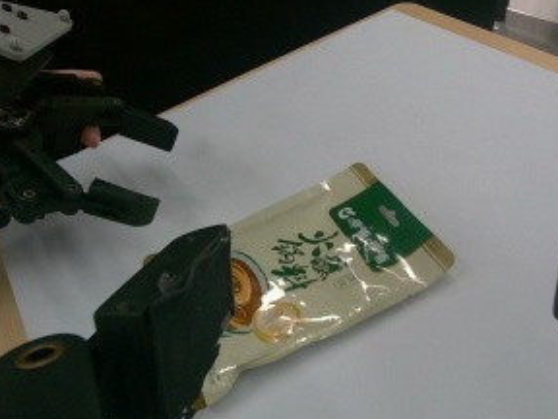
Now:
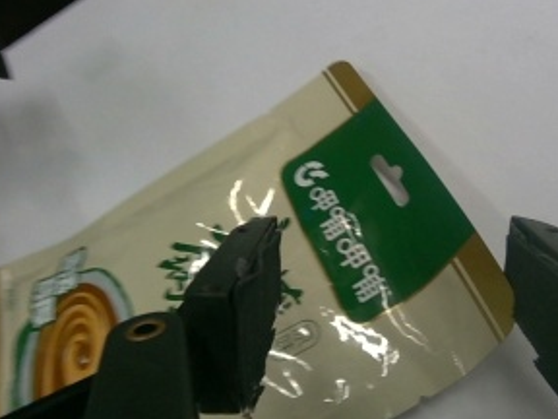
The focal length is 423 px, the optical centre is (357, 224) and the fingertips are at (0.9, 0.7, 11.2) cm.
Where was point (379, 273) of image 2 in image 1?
[385, 252]
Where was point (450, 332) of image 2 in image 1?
[421, 272]
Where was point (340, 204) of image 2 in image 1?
[364, 225]
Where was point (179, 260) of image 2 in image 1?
[283, 247]
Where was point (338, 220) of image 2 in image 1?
[364, 231]
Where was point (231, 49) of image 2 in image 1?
[289, 151]
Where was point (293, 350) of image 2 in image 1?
[346, 284]
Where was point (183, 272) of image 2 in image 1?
[286, 252]
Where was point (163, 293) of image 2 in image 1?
[278, 261]
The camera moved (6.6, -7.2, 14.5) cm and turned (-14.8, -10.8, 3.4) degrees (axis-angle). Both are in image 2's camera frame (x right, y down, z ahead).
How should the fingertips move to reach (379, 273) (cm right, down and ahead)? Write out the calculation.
In image 1: (385, 252)
Lens distortion: small
Corrected for the turn = (385, 252) rotated by (14.8, 10.8, -3.4) degrees = (467, 136)
Disparity in y = 136 - 273 = -137 px
Pixels from centre = 136 - 224 = -88 px
Depth = (focal length * move down - pixels from centre * move ahead) / disparity = (423 * (-7.2) - (-88) * 14.5) / (-137) = (-3045.6 - (-1276)) / (-137) = -1769.6 / (-137) = 12.9 cm
Right of the camera = (x - centre x) * depth / focal length = (379 - 357) * 12.9 / 423 = 0.7 cm
Down from the camera = (y - centre y) * depth / focal length = (273 - 224) * 12.9 / 423 = 1.5 cm
Offset = (right, down, depth) - fingertips = (0.7, 1.5, 12.9) - (0.9, 0.7, 11.2) = (-0.2, 0.8, 1.7) cm
If I closed now, would that point be between the fingertips? maybe
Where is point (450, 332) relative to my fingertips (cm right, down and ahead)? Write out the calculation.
In image 1: (421, 272)
Lens distortion: small
Corrected for the turn = (421, 272) rotated by (14.8, 10.8, -3.4) degrees = (507, 155)
Disparity in y = 155 - 332 = -177 px
Pixels from centre = 155 - 224 = -69 px
Depth = (focal length * move down - pixels from centre * move ahead) / disparity = (423 * (-7.2) - (-69) * 14.5) / (-177) = (-3045.6 - (-1000.5)) / (-177) = -2045.1 / (-177) = 11.6 cm
Right of the camera = (x - centre x) * depth / focal length = (450 - 357) * 11.6 / 423 = 2.6 cm
Down from the camera = (y - centre y) * depth / focal length = (332 - 224) * 11.6 / 423 = 3.0 cm
Offset = (right, down, depth) - fingertips = (2.6, 3.0, 11.6) - (0.9, 0.7, 11.2) = (1.7, 2.3, 0.4) cm
If I closed now, would that point be between the fingertips? no
